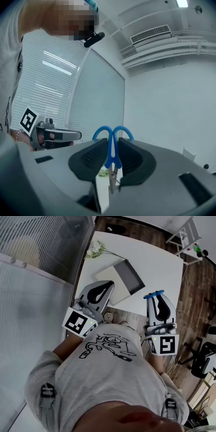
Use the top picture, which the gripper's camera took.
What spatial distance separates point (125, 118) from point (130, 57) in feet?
4.684

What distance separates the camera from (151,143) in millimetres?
984

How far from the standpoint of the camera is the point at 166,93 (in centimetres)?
98.5

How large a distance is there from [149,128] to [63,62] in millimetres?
1707

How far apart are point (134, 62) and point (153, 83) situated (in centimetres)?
69.0

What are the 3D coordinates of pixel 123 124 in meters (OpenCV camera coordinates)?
(0.334, 0.374, 1.340)

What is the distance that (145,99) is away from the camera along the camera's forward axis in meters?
1.278

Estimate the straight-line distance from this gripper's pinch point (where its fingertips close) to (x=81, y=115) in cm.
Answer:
67.2

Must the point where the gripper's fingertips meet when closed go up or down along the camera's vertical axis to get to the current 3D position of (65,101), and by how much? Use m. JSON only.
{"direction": "up", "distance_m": 0.123}

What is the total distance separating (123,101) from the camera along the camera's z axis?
1403 millimetres

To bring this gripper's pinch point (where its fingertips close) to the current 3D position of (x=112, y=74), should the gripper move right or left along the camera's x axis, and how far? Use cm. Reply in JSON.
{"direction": "right", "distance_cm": 7.4}

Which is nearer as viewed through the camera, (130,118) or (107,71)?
(107,71)

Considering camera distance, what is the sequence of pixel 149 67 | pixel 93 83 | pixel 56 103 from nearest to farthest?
pixel 56 103, pixel 93 83, pixel 149 67

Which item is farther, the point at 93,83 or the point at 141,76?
the point at 141,76

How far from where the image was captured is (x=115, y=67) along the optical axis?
1.218 m

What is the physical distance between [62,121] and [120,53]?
202.7 centimetres

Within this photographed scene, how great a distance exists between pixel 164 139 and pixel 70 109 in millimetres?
1521

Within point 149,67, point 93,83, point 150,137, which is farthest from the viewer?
point 149,67

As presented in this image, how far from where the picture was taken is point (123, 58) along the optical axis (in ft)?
5.081

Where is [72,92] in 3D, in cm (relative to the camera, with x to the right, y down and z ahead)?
(-38.4, -17.1, 64.0)

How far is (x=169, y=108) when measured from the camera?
2.952 feet

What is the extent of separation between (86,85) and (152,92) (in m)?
1.316

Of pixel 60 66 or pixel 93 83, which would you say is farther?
pixel 93 83

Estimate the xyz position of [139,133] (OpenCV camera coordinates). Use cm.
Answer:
(64.2, 52.7, 119.5)

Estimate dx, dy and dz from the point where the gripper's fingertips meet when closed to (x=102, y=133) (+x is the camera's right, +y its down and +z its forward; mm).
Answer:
(-80, 332, 815)

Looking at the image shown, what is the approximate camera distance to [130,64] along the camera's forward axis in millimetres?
1350

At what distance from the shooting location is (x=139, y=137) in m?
1.162
